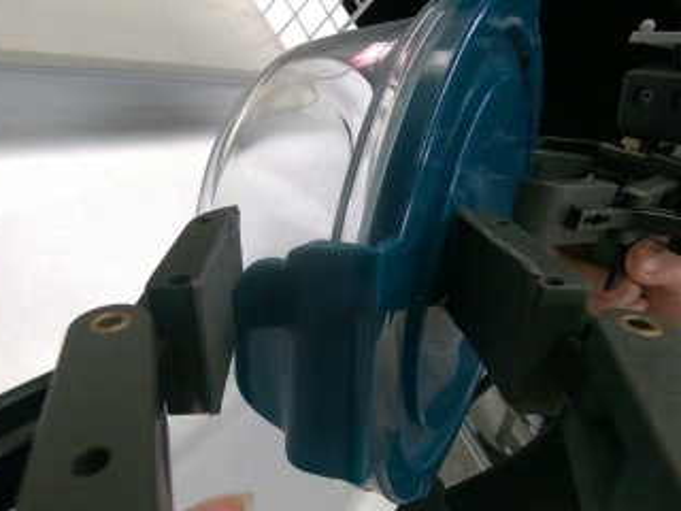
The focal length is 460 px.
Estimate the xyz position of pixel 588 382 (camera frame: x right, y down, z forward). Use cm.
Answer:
(3.9, 2.0, 7.4)

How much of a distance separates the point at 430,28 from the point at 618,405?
0.273 feet

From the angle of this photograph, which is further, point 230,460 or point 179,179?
point 179,179

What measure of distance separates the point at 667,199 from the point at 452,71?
0.14 meters

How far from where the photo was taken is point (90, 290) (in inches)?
7.74

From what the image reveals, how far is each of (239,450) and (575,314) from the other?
0.17 meters

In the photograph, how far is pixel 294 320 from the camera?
93 millimetres

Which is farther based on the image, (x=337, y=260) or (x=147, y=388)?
(x=337, y=260)

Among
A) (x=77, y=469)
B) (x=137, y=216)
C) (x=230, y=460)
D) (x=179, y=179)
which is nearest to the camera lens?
(x=77, y=469)

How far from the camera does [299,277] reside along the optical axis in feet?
0.29

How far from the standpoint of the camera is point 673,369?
0.213 ft

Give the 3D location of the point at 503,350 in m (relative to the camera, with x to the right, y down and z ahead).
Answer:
(0.031, 0.018, 0.089)

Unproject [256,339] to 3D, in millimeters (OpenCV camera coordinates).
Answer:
(-19, 19, 104)

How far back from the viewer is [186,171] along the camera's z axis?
0.903 ft

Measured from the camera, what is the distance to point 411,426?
12.4 cm

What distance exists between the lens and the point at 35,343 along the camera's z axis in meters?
0.17

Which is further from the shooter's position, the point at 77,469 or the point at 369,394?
the point at 369,394

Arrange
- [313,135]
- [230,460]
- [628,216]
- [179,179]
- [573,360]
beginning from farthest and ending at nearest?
1. [179,179]
2. [230,460]
3. [628,216]
4. [313,135]
5. [573,360]

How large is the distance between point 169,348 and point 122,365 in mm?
14

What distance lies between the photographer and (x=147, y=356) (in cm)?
6.5

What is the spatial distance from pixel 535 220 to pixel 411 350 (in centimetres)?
8.9

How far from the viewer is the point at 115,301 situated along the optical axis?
20.3 cm

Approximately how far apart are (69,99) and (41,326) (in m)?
0.13
